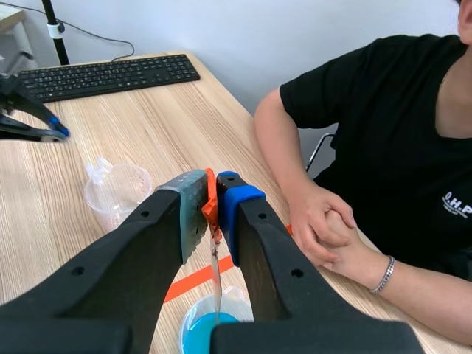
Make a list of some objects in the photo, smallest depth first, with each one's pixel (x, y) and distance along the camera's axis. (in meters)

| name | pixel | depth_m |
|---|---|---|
| cup of blue liquid | [197, 325] | 0.362 |
| silver bracelet | [389, 272] | 0.430 |
| clear plastic cup | [113, 192] | 0.467 |
| black keyboard | [71, 82] | 0.673 |
| black metal pole | [59, 44] | 0.741 |

